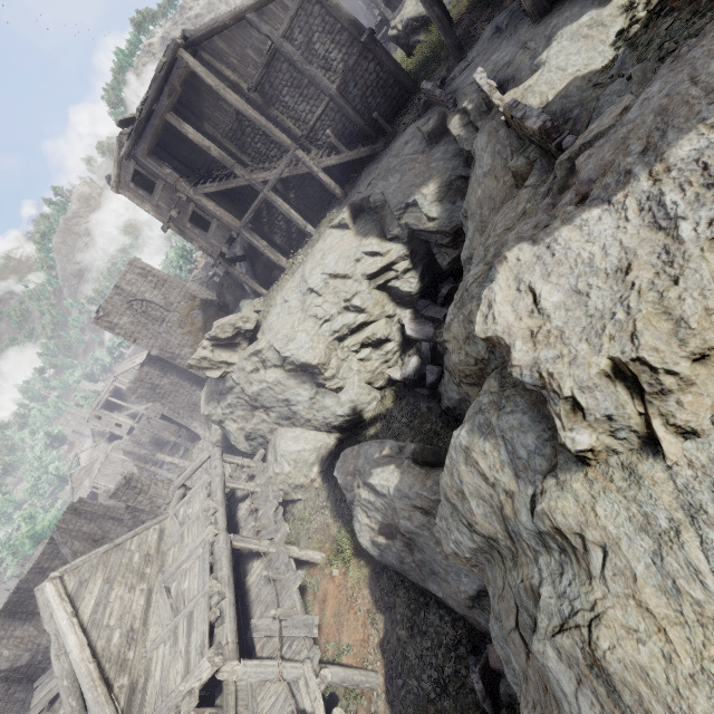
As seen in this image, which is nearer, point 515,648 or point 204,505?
point 515,648

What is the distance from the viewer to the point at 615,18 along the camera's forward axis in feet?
22.4

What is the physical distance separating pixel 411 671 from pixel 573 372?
10.8 meters

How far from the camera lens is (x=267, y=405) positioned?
58.9ft

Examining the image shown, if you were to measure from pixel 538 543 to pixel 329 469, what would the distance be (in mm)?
14253

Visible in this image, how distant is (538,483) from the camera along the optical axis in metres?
3.41

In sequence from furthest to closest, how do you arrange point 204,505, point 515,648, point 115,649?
point 204,505
point 115,649
point 515,648

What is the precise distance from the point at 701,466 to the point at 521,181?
6422 mm

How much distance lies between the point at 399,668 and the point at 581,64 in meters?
14.9

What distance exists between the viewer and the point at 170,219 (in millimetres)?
17891

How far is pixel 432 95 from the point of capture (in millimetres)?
12391

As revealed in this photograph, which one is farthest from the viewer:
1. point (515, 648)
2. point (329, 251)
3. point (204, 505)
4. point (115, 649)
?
point (329, 251)

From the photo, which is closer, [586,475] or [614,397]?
[614,397]

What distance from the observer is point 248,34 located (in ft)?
50.1

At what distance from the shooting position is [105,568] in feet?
38.9

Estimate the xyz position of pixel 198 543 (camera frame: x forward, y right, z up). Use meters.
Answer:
(12.29, -5.47, -6.43)

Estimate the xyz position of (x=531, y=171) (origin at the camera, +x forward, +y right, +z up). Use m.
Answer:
(6.62, 3.24, 3.44)

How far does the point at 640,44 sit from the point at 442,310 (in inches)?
335

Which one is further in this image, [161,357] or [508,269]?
[161,357]

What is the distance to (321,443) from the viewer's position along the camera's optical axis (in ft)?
54.5

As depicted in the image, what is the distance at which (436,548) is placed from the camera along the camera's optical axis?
8523mm

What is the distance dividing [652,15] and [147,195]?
18.9 metres

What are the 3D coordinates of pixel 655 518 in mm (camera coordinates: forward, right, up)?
(2570, 2149, -1161)
